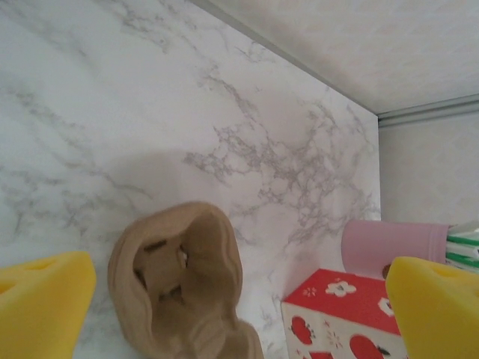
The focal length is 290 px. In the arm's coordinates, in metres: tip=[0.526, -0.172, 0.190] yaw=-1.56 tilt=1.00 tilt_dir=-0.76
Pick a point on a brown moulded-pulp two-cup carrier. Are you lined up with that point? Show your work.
Brown moulded-pulp two-cup carrier: at (175, 273)
Where the gripper would land if it went straight down: (68, 239)
Error right in the picture ≈ 0.084 m
Error up in the picture ≈ -0.032 m
Picture right, in the arm's axes = (cos(yaw), sin(yaw)) = (cos(-1.56), sin(-1.56)) = (0.011, -1.000)
Picture up, in the arm's axes = (-sin(yaw), cos(yaw)) = (1.000, 0.011)
Move = error right · picture right + error up · picture up = 0.084 · (0.011, -1.000) + (-0.032) · (1.000, 0.011) = (-0.031, -0.084) m
Goal = tip + move = (0.526, -0.172) + (-0.031, -0.084) = (0.495, -0.256) m
Distance to move = √((-0.031)² + (-0.084)²) = 0.090 m
Lined up (within 0.02 m)? 0.090 ≥ 0.02, so no
